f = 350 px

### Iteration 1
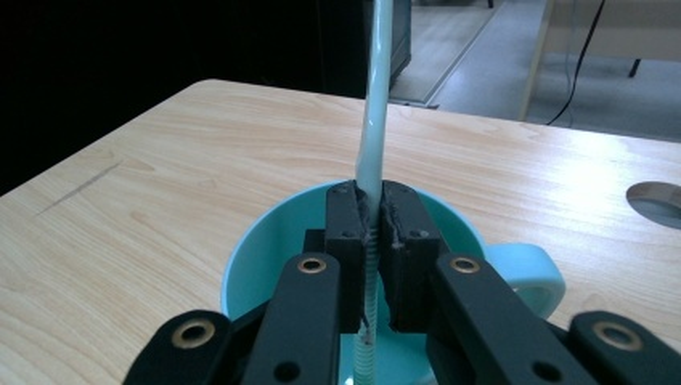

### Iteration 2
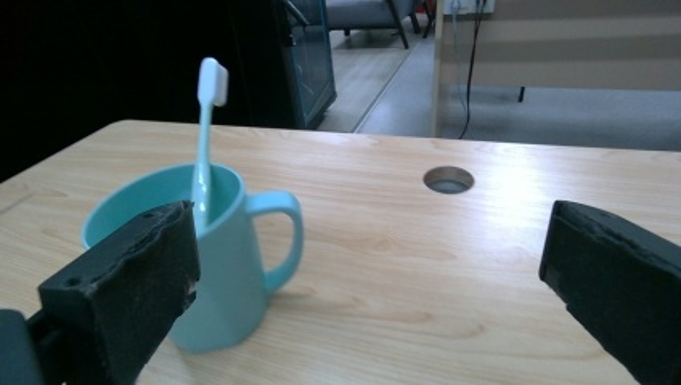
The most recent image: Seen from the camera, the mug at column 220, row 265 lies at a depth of 18.8 centimeters.
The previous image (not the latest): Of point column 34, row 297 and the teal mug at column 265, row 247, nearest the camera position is the teal mug at column 265, row 247.
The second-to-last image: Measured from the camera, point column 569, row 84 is 164.4 centimeters away.
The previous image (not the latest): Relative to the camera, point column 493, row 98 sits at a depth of 165.4 centimeters.
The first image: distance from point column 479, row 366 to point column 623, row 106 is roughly 188.8 centimeters
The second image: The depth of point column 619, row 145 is 149.5 centimeters.
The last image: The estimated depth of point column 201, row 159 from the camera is 22.2 centimeters.
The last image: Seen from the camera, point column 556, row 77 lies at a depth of 121.8 centimeters.
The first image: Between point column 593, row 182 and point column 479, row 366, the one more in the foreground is point column 479, row 366.
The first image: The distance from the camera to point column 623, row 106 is 147.0 centimeters.
